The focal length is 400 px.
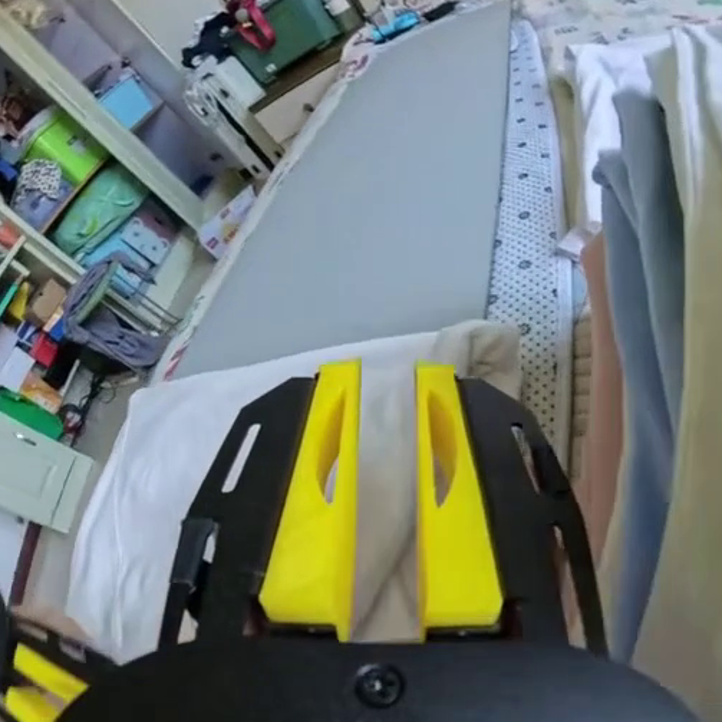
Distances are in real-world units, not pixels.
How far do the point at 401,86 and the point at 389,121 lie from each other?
22.5cm

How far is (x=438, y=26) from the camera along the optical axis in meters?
1.189

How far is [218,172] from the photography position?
329.8 cm

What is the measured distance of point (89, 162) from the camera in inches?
90.89

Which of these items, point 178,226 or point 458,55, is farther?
point 178,226

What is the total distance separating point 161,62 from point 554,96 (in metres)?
3.144

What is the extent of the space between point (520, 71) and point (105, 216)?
2.771 m

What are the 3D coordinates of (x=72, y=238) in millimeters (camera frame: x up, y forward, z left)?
(836, 2325, 1971)

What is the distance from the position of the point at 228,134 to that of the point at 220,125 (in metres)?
0.079

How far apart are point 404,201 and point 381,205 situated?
0.041m

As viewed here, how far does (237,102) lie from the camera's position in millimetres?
2095

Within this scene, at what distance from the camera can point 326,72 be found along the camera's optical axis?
1.757 meters

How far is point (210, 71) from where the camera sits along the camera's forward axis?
1.963 meters

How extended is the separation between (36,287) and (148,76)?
5.928 feet

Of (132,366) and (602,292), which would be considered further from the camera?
(132,366)

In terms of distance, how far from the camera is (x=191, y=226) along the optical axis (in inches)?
106.40

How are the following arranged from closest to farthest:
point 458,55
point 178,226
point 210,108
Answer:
1. point 458,55
2. point 210,108
3. point 178,226

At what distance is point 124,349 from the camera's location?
2.192 m

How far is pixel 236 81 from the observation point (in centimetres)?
205.3

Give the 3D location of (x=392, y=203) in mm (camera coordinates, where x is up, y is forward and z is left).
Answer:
(229, 565, -43)

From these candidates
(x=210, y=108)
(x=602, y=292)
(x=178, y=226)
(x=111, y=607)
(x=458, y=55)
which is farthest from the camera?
(x=178, y=226)

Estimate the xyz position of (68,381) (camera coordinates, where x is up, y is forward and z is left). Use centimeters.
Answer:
(-12.6, 256.2, 215.5)
